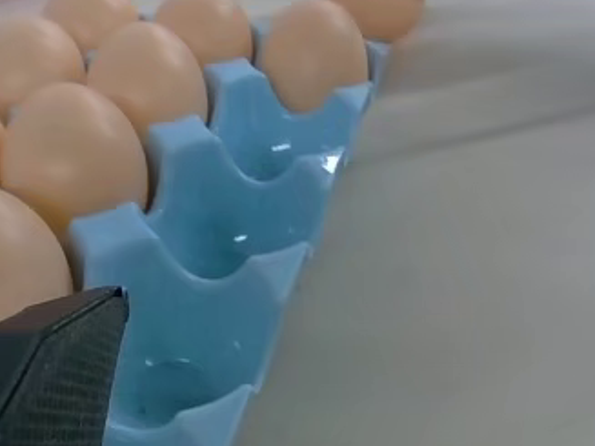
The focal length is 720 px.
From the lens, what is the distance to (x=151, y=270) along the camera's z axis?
0.184 metres

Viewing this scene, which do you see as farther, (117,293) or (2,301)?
(2,301)

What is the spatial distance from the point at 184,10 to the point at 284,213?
0.346ft

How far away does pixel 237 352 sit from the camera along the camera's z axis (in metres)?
0.184

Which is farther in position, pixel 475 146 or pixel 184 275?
pixel 475 146

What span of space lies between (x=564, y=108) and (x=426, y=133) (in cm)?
6.6

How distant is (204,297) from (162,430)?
4.7 centimetres

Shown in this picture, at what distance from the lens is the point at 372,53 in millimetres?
318

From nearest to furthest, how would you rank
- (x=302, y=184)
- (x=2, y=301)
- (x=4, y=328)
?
(x=4, y=328), (x=2, y=301), (x=302, y=184)

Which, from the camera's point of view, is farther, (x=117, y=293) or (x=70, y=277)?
(x=70, y=277)

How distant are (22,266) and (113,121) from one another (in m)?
0.060

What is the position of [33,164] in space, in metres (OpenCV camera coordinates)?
(-0.072, -0.016, 0.200)

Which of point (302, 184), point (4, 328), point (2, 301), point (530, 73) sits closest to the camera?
point (4, 328)

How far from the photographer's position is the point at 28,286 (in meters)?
0.167

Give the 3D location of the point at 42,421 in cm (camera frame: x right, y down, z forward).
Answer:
(-2.5, 2.0, 7.1)

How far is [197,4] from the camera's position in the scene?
28.3 cm

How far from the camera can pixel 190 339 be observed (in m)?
0.183

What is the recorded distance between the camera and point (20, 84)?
0.806ft

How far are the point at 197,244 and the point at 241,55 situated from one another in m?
0.100

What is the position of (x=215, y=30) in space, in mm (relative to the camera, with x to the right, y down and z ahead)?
(-31, -74, 281)

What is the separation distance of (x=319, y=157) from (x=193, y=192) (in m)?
0.045

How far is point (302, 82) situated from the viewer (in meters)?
0.273

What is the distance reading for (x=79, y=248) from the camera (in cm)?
18.7
